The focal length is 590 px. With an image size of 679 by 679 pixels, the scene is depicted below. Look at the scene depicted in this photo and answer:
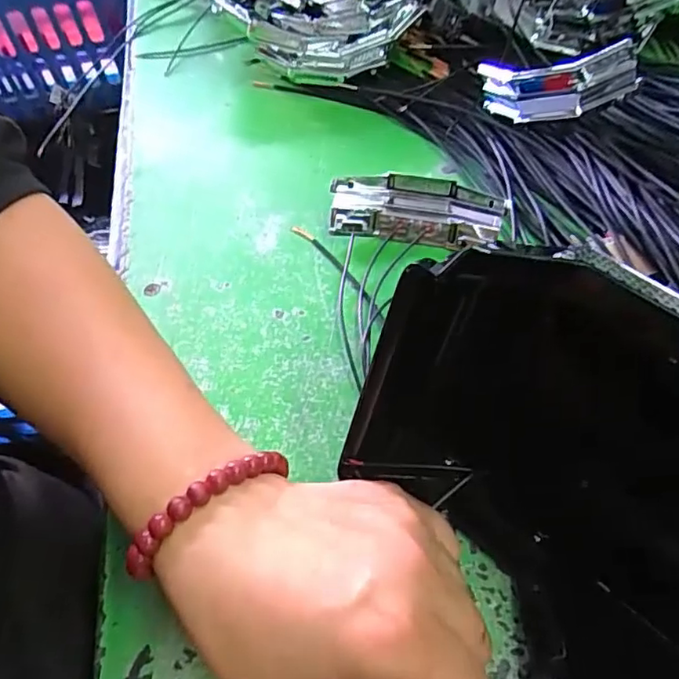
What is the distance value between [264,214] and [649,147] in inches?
9.23

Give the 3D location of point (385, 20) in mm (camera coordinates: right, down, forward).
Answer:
(34, -234, 433)

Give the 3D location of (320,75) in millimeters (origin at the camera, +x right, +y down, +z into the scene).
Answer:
(-14, -197, 440)

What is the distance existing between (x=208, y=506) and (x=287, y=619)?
0.150 ft

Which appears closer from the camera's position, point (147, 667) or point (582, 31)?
point (147, 667)

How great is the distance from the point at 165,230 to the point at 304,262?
0.315 feet

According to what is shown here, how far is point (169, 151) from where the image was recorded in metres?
0.429

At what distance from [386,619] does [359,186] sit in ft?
0.815

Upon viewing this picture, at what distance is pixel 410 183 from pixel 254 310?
4.73 inches

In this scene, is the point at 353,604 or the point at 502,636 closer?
the point at 353,604

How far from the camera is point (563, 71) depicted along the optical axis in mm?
349

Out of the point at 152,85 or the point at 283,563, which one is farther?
the point at 152,85

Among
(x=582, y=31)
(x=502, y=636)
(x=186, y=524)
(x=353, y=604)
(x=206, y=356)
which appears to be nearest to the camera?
(x=353, y=604)

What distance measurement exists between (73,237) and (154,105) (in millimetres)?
241

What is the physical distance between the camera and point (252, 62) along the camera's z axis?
0.480 metres

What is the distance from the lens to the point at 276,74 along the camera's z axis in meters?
0.455

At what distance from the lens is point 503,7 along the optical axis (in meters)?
0.419

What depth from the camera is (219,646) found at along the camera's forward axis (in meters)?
0.180

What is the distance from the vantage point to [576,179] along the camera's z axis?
1.177 feet

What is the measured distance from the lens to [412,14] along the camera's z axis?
1.420 ft

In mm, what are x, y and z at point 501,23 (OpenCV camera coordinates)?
(115, -224, 419)

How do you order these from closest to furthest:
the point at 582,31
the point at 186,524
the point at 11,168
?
the point at 186,524 < the point at 11,168 < the point at 582,31

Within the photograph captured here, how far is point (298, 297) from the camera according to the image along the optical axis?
33.0 centimetres
